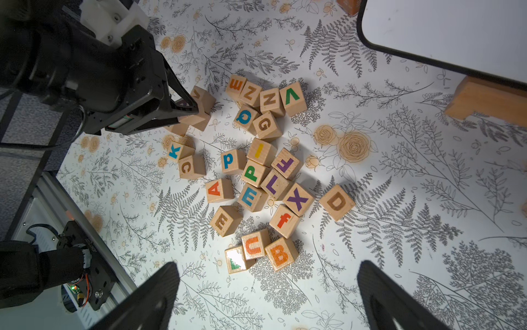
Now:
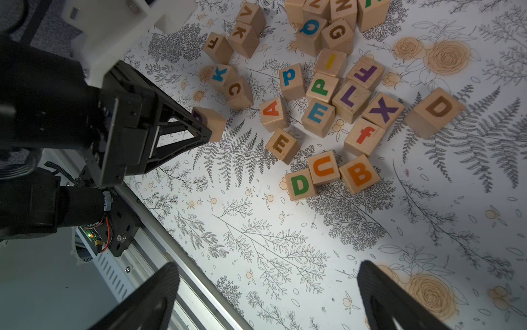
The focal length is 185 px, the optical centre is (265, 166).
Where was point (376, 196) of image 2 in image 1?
[300, 267]
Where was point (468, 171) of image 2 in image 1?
[367, 249]
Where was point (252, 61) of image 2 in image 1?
[205, 134]
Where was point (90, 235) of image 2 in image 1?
[73, 288]
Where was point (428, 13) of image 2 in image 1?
[340, 105]
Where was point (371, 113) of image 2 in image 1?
[288, 201]
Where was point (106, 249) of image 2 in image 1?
[87, 303]
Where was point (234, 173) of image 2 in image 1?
[191, 237]
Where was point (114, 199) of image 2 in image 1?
[93, 256]
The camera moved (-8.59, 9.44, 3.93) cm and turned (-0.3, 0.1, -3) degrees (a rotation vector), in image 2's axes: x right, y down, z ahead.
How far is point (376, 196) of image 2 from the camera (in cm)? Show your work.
Same point in image 1: (300, 267)
Lens distortion: small, but non-square pixels can throw off triangulation
Estimated depth ≈ 20.8 cm
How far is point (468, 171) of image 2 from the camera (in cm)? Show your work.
Same point in image 1: (367, 249)
Lens distortion: small, but non-square pixels can throw off triangulation
Estimated depth ≈ 18.5 cm
